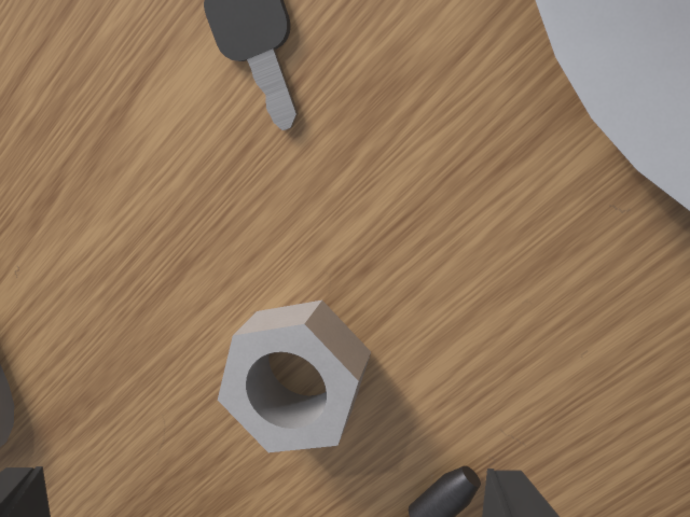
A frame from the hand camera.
So how far away from us is the surface at (162, 67) in this picture in m?
=> 0.18 meters
So how far away from us is the surface at (665, 372) in this picture in m?
=> 0.17 meters
So how far away from us is the nut at (279, 405) in this picture in m?
=> 0.19 meters
So how far away from us is the surface at (94, 260) in this picture in m?
=> 0.21 meters
So how far away from us is the key at (257, 45) in this picture in m?
=> 0.17 meters
So how far away from us is the surface at (189, 417) in this picture in m?
=> 0.21 meters
Determine the distance from the key at (257, 45) to the nut at (279, 405). Give it in m.
=> 0.11 meters
Of the surface at (280, 80) and the surface at (35, 417), which is a longer way from the camera?
=> the surface at (35, 417)
